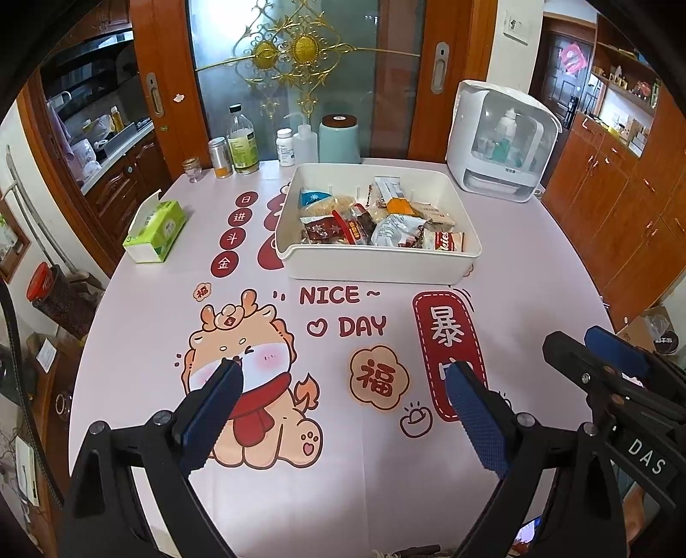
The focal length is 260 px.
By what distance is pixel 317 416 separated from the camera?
29.8 centimetres

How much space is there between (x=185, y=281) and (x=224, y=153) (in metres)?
0.372

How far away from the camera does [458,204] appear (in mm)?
421

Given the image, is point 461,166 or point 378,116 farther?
point 378,116

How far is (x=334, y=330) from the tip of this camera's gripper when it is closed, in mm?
239

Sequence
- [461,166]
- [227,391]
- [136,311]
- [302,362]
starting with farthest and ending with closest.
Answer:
[461,166] → [136,311] → [302,362] → [227,391]

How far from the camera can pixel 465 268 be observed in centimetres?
37.0

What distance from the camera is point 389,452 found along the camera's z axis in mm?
271

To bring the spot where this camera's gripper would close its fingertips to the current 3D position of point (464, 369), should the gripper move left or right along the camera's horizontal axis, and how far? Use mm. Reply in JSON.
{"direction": "right", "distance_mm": 50}

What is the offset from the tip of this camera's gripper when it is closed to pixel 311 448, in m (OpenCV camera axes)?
(-0.035, 0.154, 0.144)

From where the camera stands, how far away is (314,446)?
276 mm

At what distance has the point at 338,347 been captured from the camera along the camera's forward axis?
1.159 ft

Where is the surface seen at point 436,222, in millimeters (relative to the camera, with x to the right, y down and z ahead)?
(169, -120, 434)

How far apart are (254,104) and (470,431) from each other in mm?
791

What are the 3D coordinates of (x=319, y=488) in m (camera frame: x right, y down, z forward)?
(-0.025, 0.230, 0.244)

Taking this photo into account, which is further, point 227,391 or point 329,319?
point 329,319

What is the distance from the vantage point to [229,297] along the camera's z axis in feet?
1.309

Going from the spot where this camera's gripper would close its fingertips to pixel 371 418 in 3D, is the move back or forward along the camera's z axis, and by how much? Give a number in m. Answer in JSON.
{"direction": "forward", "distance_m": 0.167}

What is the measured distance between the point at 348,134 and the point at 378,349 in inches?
19.09

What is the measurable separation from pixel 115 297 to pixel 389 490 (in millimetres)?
584

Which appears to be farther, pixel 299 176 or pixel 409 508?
pixel 299 176

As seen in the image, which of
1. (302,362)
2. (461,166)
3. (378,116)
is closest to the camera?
(302,362)

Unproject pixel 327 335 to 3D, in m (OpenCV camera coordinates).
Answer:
(-0.018, 0.061, 0.365)

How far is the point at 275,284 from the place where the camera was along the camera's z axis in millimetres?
414

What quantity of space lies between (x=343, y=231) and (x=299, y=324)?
15.7 cm

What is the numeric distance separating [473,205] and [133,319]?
2.520ft

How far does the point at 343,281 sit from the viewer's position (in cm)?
41.9
